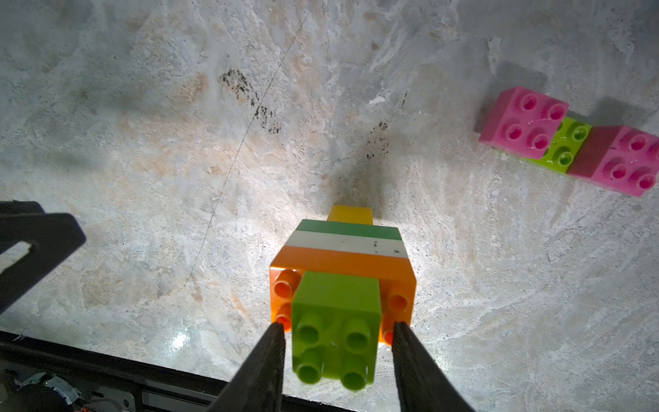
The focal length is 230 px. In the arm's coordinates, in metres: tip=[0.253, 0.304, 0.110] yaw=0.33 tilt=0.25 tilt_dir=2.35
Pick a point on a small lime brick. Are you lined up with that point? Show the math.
Small lime brick: pixel (334, 317)
Spot straight below the gripper: (336, 335)
Error right in the picture ≈ 0.000 m
Error up in the picture ≈ 0.017 m
Picture right, in the arm's axes = (cos(yaw), sin(yaw)) = (cos(0.33), sin(0.33)) = (0.946, 0.324)
Picture up, in the arm's axes = (-sin(yaw), cos(yaw)) = (-0.324, 0.946)
Move = error right * picture right + error up * picture up = 0.000 * (0.946, 0.324) + 0.017 * (-0.324, 0.946) = (-0.006, 0.016) m
Goal = tip + move = (0.253, 0.304) + (-0.006, 0.016) = (0.247, 0.320) m
Distance to move = sqrt((-0.006)^2 + 0.016^2) = 0.017 m
Lined up (within 0.02 m)? 0.017 < 0.02, so yes
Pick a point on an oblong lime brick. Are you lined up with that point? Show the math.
Oblong lime brick: pixel (567, 142)
Spot straight below the gripper: (336, 335)
Error right in the picture ≈ 0.145 m
Error up in the picture ≈ 0.073 m
Picture right, in the arm's axes = (cos(yaw), sin(yaw)) = (cos(0.33), sin(0.33)) = (0.946, 0.324)
Picture up, in the arm's axes = (-sin(yaw), cos(yaw)) = (-0.324, 0.946)
Move = error right * picture right + error up * picture up = 0.145 * (0.946, 0.324) + 0.073 * (-0.324, 0.946) = (0.114, 0.116) m
Goal = tip + move = (0.253, 0.304) + (0.114, 0.116) = (0.367, 0.420) m
Distance to move = sqrt(0.114^2 + 0.116^2) = 0.163 m
Lined up (within 0.02 m)? 0.163 >= 0.02, so no
